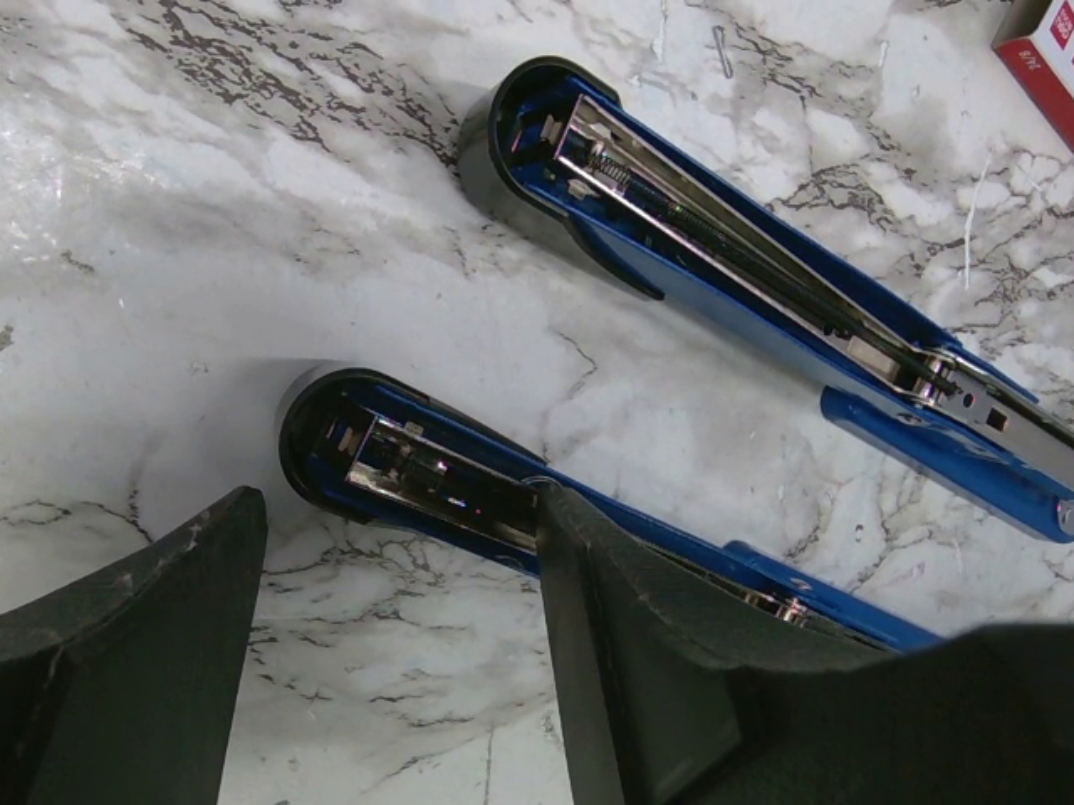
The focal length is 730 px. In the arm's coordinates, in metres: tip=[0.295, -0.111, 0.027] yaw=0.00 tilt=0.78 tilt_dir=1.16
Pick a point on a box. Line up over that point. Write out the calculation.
Box: at (1066, 41)
Spot straight below the gripper: (402, 502)
Error right in the image ≈ 0.202 m
Error up in the image ≈ 0.115 m
Image right, in the arm's axes = (cos(yaw), sin(yaw)) = (cos(0.00), sin(0.00)) = (1.000, 0.000)
Image up, in the arm's axes = (-sin(yaw), cos(yaw)) = (0.000, 1.000)
Move = error right × image right + error up × image up = 0.202 × (1.000, 0.000) + 0.115 × (0.000, 1.000) = (0.202, 0.115) m
Target = tip + move = (0.295, -0.111) + (0.202, 0.115) = (0.497, 0.004) m
Length of the move = √(0.202² + 0.115²) = 0.232 m
Lined up before moving (within 0.02 m)? 0.232 ≥ 0.02, so no
